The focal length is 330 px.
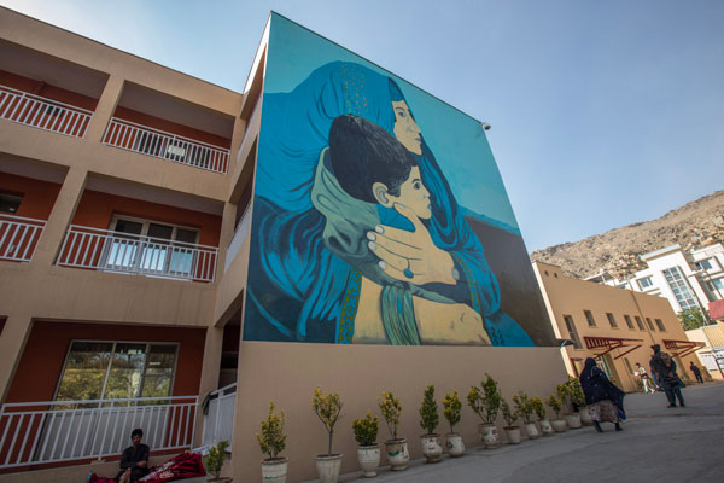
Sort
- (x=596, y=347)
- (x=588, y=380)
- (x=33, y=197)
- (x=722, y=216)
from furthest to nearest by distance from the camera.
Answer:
(x=722, y=216), (x=596, y=347), (x=33, y=197), (x=588, y=380)

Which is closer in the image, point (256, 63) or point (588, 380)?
point (588, 380)

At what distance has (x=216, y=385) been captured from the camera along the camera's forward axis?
766 centimetres

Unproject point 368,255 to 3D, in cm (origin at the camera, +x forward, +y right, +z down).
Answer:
(784, 16, 33)

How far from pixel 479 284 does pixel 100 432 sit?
9.71 m

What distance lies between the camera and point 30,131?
26.8 ft

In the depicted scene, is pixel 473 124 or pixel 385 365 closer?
pixel 385 365

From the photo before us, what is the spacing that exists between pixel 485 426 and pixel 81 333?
382 inches

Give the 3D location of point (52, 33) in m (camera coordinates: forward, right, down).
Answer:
(9.48, -8.80, -5.92)

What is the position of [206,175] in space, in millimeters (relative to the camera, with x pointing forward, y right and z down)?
(9891, -4599, -1951)

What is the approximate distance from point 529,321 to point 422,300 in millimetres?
4680

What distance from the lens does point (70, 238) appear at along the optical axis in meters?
8.34

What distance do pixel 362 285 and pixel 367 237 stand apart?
128 centimetres

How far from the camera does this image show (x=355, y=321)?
6926 mm

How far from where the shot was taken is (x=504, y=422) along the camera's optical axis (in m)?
8.48

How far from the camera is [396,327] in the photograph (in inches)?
292

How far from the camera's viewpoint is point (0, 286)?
6.57 meters

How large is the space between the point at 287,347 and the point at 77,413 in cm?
481

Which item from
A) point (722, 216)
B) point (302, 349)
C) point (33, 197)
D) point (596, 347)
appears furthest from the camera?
point (722, 216)

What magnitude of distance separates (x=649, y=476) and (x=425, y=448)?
3.37 meters

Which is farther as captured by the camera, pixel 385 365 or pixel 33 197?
pixel 33 197

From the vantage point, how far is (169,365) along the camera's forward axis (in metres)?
8.69

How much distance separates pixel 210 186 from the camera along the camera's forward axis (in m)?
9.82
